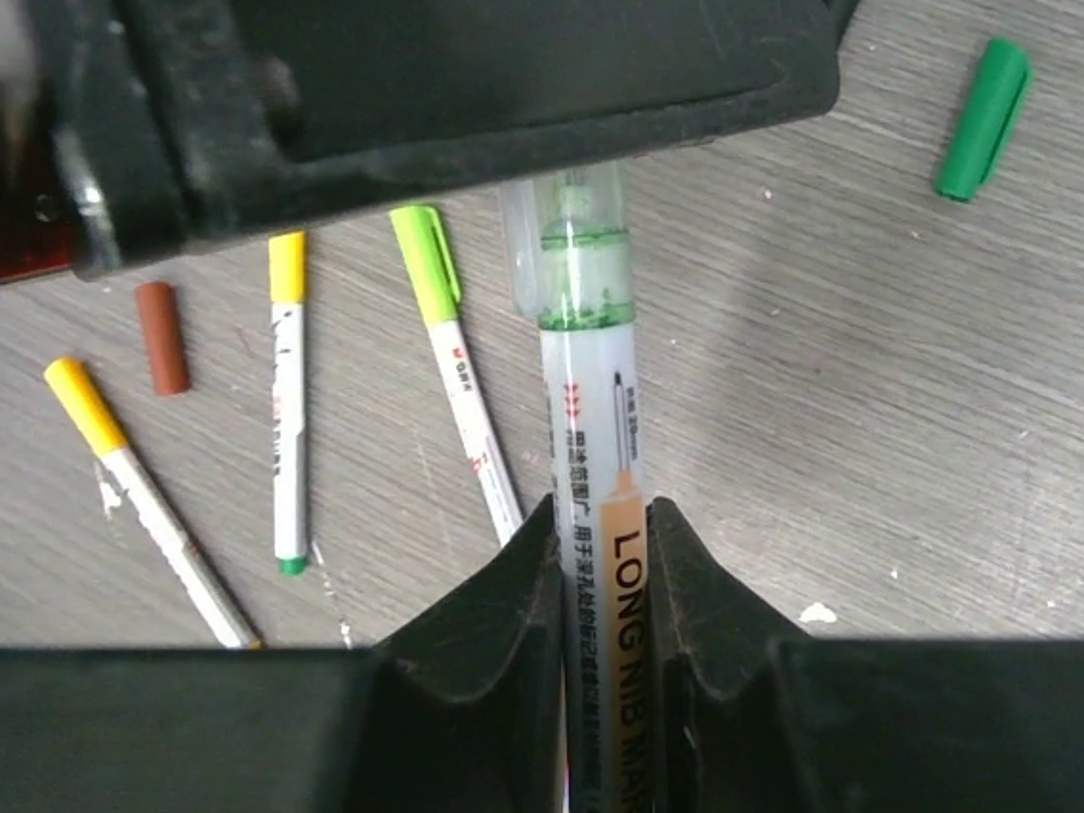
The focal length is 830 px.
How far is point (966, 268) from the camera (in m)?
0.237
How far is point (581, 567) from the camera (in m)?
0.107
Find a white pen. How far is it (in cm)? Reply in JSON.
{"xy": [285, 396], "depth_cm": 29.2}
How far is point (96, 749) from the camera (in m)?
0.032
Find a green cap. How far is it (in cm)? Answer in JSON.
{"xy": [993, 104], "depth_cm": 22.1}
